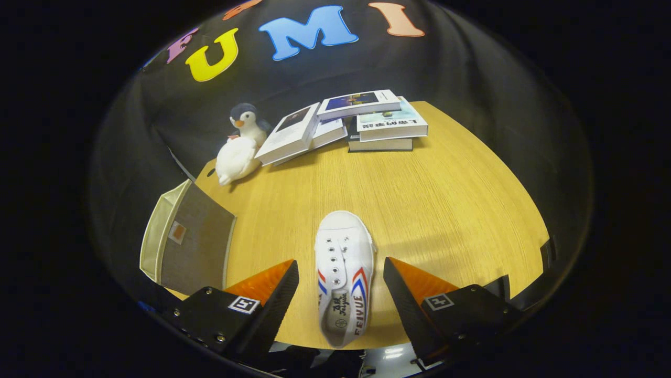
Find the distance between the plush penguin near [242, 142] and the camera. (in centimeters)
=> 45.6 centimeters
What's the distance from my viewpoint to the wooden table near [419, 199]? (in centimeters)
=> 29.8 centimeters
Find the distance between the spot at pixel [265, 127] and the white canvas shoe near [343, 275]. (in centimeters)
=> 56.5 centimeters
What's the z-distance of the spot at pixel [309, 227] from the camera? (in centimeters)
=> 32.8 centimeters
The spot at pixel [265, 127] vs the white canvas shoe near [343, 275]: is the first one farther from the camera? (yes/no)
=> yes
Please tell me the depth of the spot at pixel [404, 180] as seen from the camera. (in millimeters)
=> 333 millimeters
